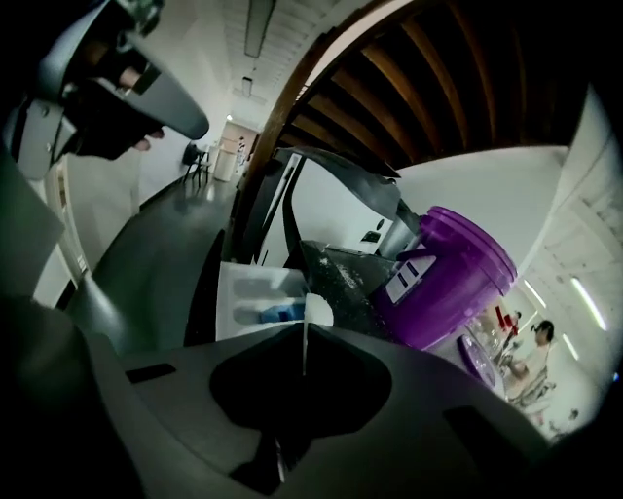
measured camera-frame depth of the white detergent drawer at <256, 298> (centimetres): 19.4
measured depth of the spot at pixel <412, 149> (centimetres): 107.8
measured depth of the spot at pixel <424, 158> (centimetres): 109.0
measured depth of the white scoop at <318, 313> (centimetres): 12.1
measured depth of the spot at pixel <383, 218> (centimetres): 54.4
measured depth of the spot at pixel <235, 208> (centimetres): 167.2
